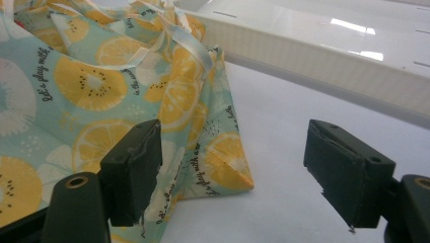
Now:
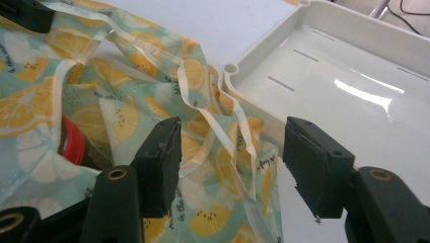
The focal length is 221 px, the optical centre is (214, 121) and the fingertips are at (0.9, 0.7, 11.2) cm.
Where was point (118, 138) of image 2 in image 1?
[71, 40]
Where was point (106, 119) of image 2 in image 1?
[59, 27]
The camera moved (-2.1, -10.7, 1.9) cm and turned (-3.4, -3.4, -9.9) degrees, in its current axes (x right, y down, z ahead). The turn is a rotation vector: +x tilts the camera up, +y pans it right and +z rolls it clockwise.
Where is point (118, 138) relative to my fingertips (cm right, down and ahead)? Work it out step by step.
Same point in image 1: (71, 40)
Lens distortion: small
Corrected for the turn = (71, 40) rotated by (3.4, 3.4, 9.9) degrees = (102, 6)
Parallax in y = 6 - 138 = -132 px
Pixels from centre = 6 - 121 = -115 px
Depth = (focal length × move down - pixels from centre × move ahead) / parallax = (221 × (-10.7) - (-115) × 1.9) / (-132) = (-2364.7 - (-218.5)) / (-132) = -2146.2 / (-132) = 16.3 cm
Right of the camera = (x - centre x) × depth / focal length = (118 - 214) × 16.3 / 221 = -7.1 cm
Down from the camera = (y - centre y) × depth / focal length = (138 - 121) × 16.3 / 221 = 1.3 cm
Offset = (right, down, depth) - fingertips = (-7.1, 1.3, 16.3) - (0.9, 0.7, 11.2) = (-8.0, 0.6, 5.1) cm
Is that point where the fingertips would close? no
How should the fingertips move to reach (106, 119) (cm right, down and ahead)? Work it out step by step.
Same point in image 1: (59, 27)
Lens distortion: small
Corrected for the turn = (59, 27) rotated by (3.4, 3.4, 9.9) degrees = (93, -9)
Parallax in y = -9 - 119 = -128 px
Pixels from centre = -9 - 121 = -130 px
Depth = (focal length × move down - pixels from centre × move ahead) / parallax = (221 × (-10.7) - (-130) × 1.9) / (-128) = (-2364.7 - (-247)) / (-128) = -2117.7 / (-128) = 16.5 cm
Right of the camera = (x - centre x) × depth / focal length = (106 - 214) × 16.5 / 221 = -8.1 cm
Down from the camera = (y - centre y) × depth / focal length = (119 - 121) × 16.5 / 221 = -0.1 cm
Offset = (right, down, depth) - fingertips = (-8.1, -0.1, 16.5) - (0.9, 0.7, 11.2) = (-9.0, -0.8, 5.3) cm
Is that point where the fingertips would close? no
